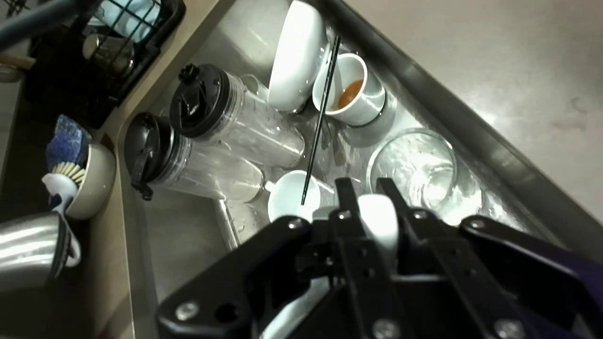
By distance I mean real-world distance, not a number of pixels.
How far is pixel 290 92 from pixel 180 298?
420mm

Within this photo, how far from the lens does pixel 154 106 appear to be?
57.3cm

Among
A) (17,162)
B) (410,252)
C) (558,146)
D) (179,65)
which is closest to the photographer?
(410,252)

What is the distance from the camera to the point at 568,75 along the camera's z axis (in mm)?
196

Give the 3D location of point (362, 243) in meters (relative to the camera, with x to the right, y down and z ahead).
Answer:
(0.017, 0.022, 0.103)

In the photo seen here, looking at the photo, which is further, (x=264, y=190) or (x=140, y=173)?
(x=264, y=190)

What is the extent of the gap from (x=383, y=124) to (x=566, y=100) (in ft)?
0.985

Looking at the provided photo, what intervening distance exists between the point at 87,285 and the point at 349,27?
485 millimetres

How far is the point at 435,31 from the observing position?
0.260 m

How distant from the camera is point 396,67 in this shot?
34.7cm

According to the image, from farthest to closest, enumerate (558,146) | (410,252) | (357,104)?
(357,104) > (558,146) > (410,252)

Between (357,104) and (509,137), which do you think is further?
(357,104)

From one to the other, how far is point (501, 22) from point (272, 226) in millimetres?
215

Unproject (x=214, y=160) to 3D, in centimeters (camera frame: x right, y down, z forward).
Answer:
(-12.5, -1.4, 48.7)

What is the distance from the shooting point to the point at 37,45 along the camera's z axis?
62.6 centimetres

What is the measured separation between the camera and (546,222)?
1.024ft

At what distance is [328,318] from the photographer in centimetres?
8.3

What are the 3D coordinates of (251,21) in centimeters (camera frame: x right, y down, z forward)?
(-8.3, -23.8, 55.2)

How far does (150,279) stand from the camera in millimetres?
434

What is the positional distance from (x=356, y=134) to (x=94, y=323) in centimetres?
42.6

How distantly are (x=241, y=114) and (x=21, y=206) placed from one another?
413 millimetres

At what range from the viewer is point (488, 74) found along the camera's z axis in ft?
0.738

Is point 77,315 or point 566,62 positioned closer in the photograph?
point 566,62
